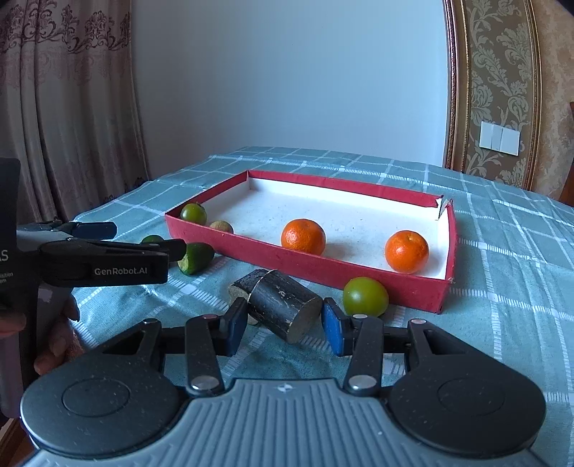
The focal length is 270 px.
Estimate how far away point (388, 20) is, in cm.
59.1
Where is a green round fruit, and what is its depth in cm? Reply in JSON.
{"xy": [193, 214], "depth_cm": 30.6}
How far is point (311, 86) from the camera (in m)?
0.785
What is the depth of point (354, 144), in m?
0.842
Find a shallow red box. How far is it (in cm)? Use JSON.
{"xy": [305, 266], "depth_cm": 22.2}
